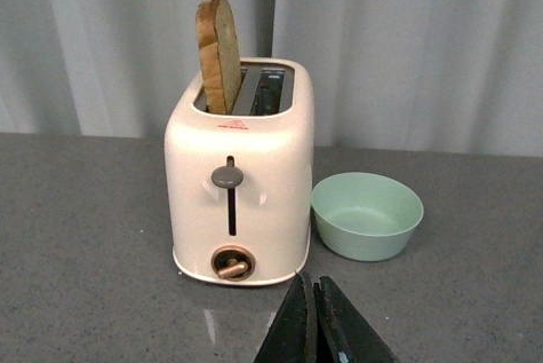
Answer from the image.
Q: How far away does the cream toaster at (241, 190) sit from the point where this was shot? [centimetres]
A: About 36.3cm.
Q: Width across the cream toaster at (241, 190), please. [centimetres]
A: About 12.1cm.
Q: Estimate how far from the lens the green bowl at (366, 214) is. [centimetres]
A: About 54.7cm.
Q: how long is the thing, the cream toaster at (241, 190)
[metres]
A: About 0.184m.
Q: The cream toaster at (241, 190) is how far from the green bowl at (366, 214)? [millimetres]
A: About 232mm.
